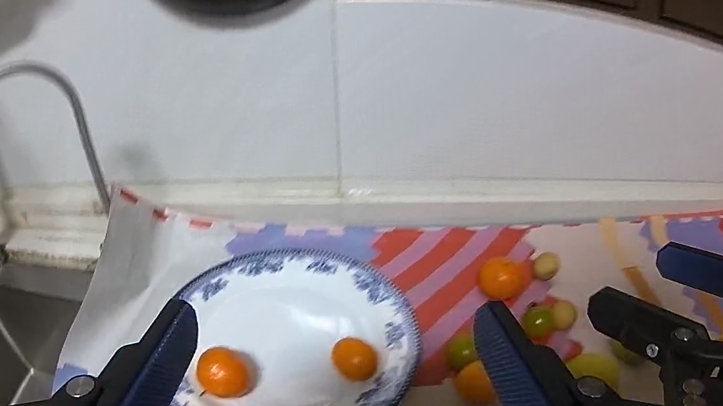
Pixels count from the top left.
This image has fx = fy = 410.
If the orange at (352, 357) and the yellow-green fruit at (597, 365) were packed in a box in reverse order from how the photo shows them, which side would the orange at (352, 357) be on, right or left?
right
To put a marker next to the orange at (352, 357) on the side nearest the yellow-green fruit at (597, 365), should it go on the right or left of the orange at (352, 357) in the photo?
right
